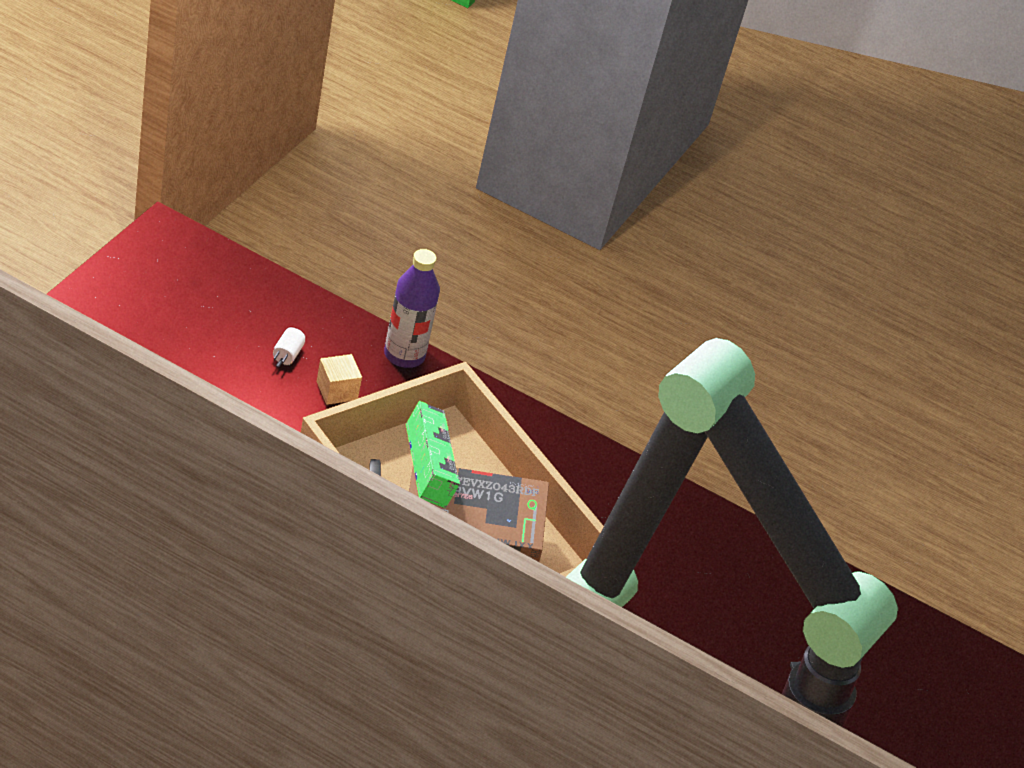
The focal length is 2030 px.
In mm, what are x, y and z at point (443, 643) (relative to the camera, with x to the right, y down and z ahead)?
(-69, 261, 2041)

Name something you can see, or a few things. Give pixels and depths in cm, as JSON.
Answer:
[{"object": "box", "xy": [432, 455], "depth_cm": 259.2}, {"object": "plug", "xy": [288, 346], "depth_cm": 282.5}]

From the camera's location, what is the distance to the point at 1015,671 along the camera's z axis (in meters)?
2.69

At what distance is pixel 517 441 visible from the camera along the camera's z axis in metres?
2.73

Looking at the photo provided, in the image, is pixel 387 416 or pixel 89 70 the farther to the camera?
pixel 89 70

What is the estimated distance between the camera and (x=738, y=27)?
14.683 feet

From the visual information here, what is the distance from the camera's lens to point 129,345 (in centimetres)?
203.4

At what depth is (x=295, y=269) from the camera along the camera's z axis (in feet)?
13.36

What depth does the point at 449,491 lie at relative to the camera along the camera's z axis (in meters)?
2.57

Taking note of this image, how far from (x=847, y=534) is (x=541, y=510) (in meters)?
1.36

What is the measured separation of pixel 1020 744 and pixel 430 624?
95.7 cm

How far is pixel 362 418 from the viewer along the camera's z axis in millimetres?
2735

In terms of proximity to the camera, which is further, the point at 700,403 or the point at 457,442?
the point at 457,442

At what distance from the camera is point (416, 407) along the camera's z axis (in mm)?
2709

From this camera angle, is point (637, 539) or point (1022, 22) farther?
point (1022, 22)

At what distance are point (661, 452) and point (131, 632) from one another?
2.085 feet

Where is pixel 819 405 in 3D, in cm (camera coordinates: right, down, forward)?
(61.7, 4.3, 407.7)

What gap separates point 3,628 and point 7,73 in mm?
2179
